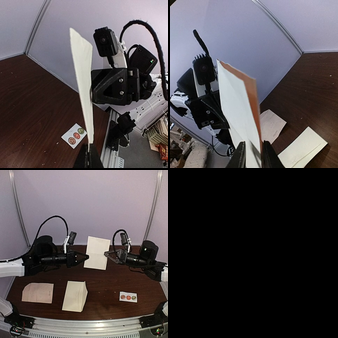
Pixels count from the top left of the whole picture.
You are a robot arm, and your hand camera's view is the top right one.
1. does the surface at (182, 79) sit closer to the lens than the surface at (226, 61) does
Yes
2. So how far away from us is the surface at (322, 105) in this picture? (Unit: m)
Approx. 0.40 meters
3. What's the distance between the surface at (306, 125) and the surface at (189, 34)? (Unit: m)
Approx. 0.81 meters
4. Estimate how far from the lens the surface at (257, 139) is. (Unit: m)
Approx. 0.08 meters
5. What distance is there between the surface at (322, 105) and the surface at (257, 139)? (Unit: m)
Approx. 0.42 meters
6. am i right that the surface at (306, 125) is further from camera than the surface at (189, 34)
No
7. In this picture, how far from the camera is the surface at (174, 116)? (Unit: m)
Approx. 0.68 meters
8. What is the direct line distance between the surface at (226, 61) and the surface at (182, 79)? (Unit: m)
Approx. 0.50 meters
